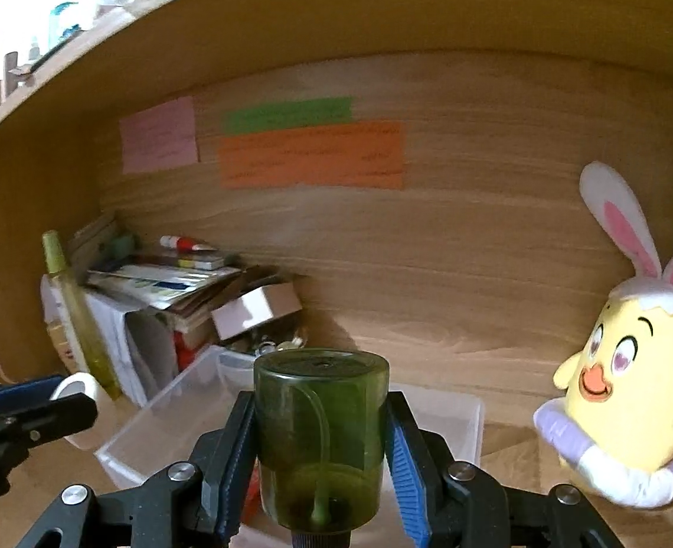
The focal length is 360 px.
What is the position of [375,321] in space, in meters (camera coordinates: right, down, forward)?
(0.043, 0.051, 0.398)

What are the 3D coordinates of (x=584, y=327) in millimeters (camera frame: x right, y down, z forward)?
(255, 47, 309)

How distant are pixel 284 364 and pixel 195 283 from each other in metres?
0.27

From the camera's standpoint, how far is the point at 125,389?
1.207 ft

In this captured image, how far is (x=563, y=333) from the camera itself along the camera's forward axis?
0.32m

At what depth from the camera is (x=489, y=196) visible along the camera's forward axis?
1.016 feet

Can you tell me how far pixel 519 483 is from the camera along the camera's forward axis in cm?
25.0

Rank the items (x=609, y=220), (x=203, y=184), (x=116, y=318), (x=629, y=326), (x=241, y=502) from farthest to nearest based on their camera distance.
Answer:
(x=203, y=184), (x=116, y=318), (x=609, y=220), (x=629, y=326), (x=241, y=502)

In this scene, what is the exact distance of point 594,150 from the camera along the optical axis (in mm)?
252

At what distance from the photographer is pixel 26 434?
103 mm

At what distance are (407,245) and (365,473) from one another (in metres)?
0.28

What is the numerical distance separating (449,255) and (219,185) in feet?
0.88

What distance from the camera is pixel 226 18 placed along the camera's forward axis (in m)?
0.17

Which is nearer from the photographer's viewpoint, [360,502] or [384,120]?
[360,502]

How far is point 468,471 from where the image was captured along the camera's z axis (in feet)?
0.24

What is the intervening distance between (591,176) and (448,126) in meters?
0.14

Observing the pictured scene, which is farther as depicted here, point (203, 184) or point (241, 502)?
point (203, 184)

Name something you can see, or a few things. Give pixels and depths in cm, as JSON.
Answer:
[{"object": "dark green bottle", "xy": [322, 441], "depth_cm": 9.0}]
